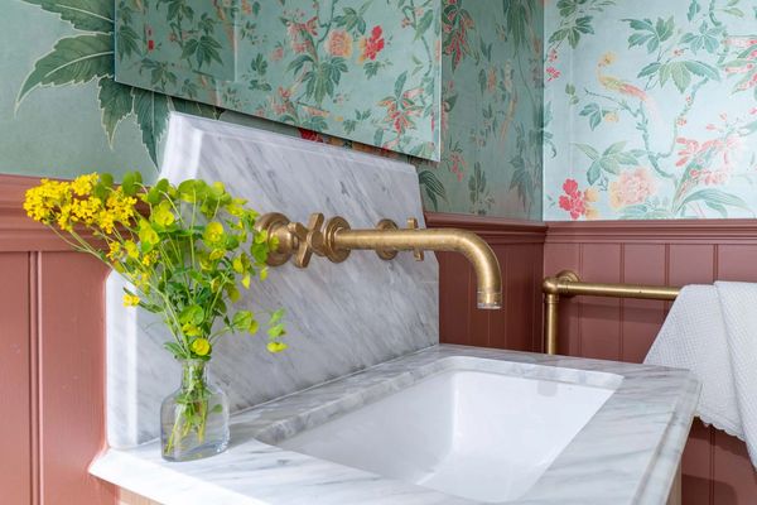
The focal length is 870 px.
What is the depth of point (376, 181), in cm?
113.9
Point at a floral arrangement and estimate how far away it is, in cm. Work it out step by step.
Location: (168, 263)
Endpoints: (90, 174), (271, 351)
Span in pixels = sqrt((271 - 90)**2 + (351 - 174)**2) = 253 px
Real span ~ 23.0 cm
Distance = focal length * real span / span in pixels = 870 * 23.0 / 253 = 79.1 cm
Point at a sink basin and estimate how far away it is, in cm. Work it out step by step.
Location: (462, 431)
Endpoints: (280, 446), (616, 388)
Span in pixels = sqrt((616 - 280)**2 + (446 - 388)**2) = 341 px
Real span ~ 41.2 cm
Distance = focal length * real span / span in pixels = 870 * 41.2 / 341 = 105.1 cm
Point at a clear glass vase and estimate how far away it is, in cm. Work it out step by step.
Location: (194, 417)
Endpoints: (189, 460), (201, 360)
Span in pixels = sqrt((201 - 189)**2 + (460 - 360)**2) = 101 px
Real span ~ 9.0 cm
Distance = focal length * real span / span in pixels = 870 * 9.0 / 101 = 77.5 cm
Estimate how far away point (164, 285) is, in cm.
77.6
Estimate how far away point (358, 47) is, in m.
1.194
